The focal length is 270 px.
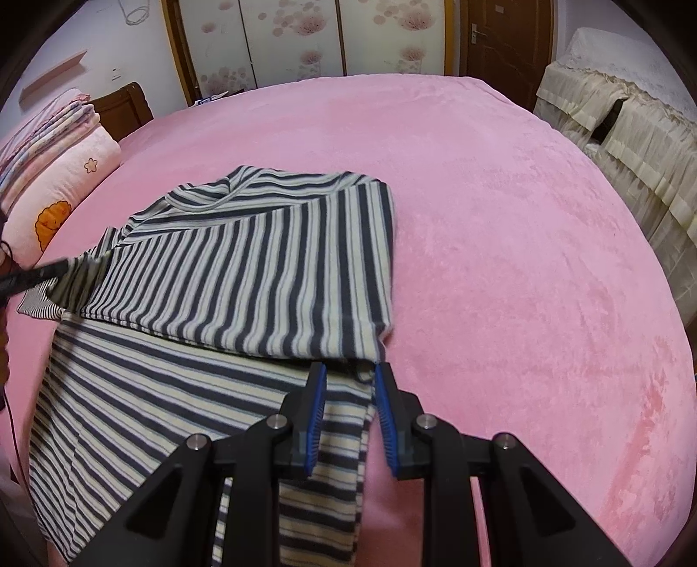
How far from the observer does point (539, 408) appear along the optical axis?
0.126 meters

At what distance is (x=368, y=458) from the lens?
0.422 feet

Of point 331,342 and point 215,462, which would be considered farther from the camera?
point 331,342

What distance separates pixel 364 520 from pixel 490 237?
0.233 metres

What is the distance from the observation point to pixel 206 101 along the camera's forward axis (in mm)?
1246

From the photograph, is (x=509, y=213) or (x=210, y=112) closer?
(x=509, y=213)

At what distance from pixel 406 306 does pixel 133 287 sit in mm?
275

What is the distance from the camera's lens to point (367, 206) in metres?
0.220

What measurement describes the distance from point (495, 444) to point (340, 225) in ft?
0.631

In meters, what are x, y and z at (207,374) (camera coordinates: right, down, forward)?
(-0.099, 0.051, 0.160)

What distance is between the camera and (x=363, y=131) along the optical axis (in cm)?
38.1

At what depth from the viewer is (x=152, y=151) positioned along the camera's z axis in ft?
2.060

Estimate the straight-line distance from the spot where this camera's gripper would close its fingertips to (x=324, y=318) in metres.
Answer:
0.053

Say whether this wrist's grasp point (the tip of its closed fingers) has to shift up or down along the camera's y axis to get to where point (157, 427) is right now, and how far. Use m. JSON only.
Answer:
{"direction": "down", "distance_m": 0.054}

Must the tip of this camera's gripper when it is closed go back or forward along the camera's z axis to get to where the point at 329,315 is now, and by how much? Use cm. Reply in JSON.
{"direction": "forward", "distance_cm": 4.4}

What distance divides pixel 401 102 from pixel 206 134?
0.528 metres

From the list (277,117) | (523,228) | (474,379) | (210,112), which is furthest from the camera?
(210,112)

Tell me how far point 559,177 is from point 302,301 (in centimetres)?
38.8

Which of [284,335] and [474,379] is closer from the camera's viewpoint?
[474,379]

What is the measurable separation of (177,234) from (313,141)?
256 millimetres

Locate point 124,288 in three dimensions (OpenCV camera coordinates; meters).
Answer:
(-0.251, -0.013, 0.217)

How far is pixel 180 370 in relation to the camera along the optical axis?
6.39 inches

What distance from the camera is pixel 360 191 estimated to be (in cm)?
22.9

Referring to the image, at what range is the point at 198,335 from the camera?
0.556 feet

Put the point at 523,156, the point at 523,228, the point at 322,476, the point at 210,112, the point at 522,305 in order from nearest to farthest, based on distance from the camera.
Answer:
the point at 322,476
the point at 522,305
the point at 523,228
the point at 523,156
the point at 210,112

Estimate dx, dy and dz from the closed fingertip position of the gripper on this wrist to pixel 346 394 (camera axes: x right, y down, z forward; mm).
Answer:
(-3, 18, 18)

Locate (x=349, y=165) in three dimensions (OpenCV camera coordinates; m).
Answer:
(-0.002, -0.168, 0.303)
